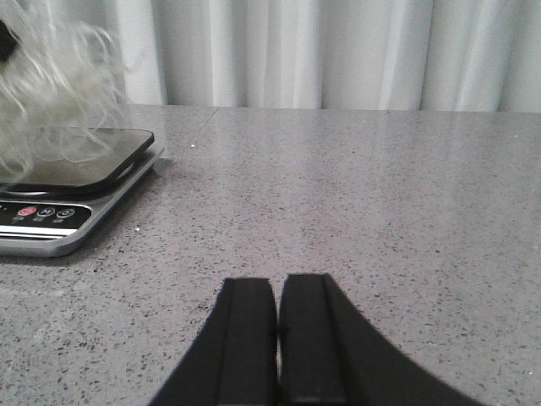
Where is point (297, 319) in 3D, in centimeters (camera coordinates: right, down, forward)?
(0.6, 2.6, 8.7)

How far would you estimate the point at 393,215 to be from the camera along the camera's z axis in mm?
363

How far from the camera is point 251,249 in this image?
312mm

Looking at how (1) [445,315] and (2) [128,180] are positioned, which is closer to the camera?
(1) [445,315]

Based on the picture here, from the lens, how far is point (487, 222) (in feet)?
1.16

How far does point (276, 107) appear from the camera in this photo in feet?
2.40

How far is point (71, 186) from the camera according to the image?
0.33m

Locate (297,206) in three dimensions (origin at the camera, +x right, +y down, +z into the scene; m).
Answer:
(0.026, 0.012, 0.374)

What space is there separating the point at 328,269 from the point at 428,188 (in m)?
0.18

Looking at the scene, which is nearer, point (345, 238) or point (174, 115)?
point (345, 238)

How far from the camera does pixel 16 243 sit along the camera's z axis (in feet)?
0.94

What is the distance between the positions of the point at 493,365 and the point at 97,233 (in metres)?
0.28

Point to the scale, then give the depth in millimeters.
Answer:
[59,194], 330 millimeters

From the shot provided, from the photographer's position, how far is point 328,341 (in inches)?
3.15

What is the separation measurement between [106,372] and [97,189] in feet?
0.54

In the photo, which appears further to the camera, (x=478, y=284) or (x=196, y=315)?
(x=478, y=284)

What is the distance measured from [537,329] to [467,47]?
1.751 feet

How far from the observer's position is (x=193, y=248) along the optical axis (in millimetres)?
313
